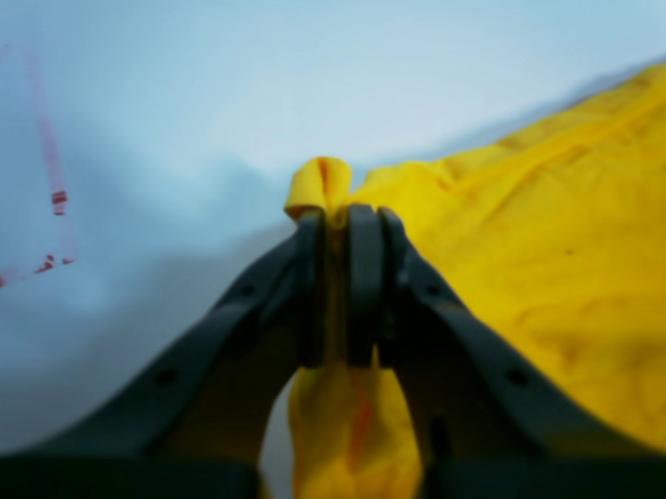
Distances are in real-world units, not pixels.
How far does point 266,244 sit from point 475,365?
0.146 metres

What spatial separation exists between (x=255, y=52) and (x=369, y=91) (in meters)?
0.072

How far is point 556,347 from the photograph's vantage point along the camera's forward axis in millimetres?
140

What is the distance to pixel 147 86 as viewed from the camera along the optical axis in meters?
0.230

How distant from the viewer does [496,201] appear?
0.154m

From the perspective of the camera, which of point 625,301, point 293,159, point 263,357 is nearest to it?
point 263,357

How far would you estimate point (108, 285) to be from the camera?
216 millimetres

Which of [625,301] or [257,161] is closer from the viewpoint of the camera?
[625,301]

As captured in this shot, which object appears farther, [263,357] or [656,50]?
[656,50]

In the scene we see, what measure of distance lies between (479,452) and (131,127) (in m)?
0.246

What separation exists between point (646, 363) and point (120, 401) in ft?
0.551

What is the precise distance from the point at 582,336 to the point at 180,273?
0.190m

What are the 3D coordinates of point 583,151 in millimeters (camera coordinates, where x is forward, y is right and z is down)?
(151, 103, -40)

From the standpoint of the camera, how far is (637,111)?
14.8 centimetres

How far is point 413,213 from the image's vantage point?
15.6 cm

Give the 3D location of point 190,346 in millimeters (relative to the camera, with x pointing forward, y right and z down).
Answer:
(67, -25, 17)

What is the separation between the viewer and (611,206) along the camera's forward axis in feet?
0.473

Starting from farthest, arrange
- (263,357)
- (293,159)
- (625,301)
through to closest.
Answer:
(293,159) → (625,301) → (263,357)

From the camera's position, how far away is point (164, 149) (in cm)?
22.0

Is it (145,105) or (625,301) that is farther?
(145,105)

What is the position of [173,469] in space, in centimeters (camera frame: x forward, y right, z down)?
(3.9, -1.7, 2.3)

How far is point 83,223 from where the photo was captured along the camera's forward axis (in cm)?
22.8

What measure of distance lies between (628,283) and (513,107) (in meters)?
0.090
